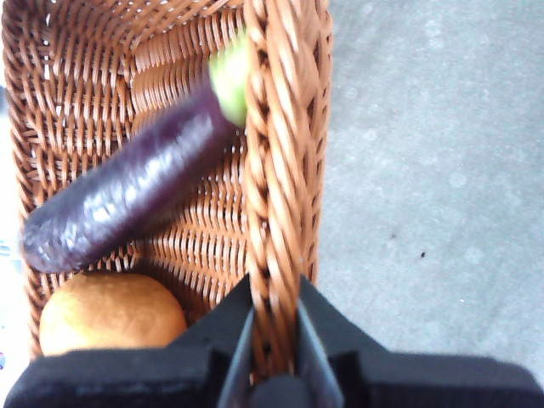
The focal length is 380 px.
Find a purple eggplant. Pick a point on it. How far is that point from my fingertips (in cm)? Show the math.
Where the fingertips would meet: at (278, 276), depth: about 13.4 cm
Purple eggplant: at (128, 200), depth: about 16.7 cm
Ahead = object depth - fingertip depth = 16.7 - 13.4 = 3.3 cm
Right of the fingertips: about -6.5 cm
Down from the fingertips: about -2.7 cm
Total distance = sqrt(ahead^2 + right^2 + down^2) = sqrt(3.3^2 + (-6.5)^2 + (-2.7)^2) = 7.8 cm
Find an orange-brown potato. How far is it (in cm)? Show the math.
Location: (110, 314)
Edge pixels: (41, 316), (180, 306)
Span in pixels = sqrt((180 - 41)^2 + (316 - 306)^2) = 139 px
Physical span: about 6.4 cm
Distance = focal length * physical span / span in pixels = 380 * 6.4 / 139 = 17.5 cm
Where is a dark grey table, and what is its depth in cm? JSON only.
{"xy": [426, 170], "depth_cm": 28.9}
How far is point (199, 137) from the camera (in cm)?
15.1
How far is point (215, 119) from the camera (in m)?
0.147
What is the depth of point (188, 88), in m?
0.196
